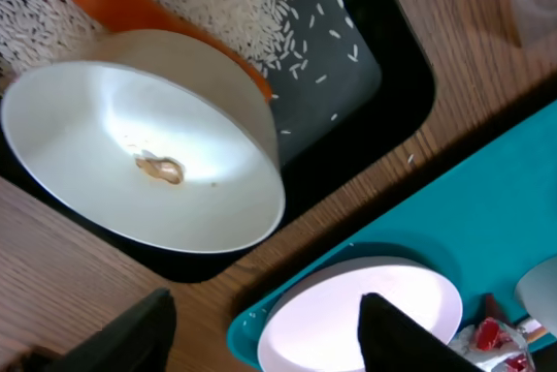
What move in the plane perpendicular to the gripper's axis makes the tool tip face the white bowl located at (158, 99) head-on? 0.058 meters left; 0.036 meters up
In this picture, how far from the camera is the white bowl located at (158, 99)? around 0.178 meters
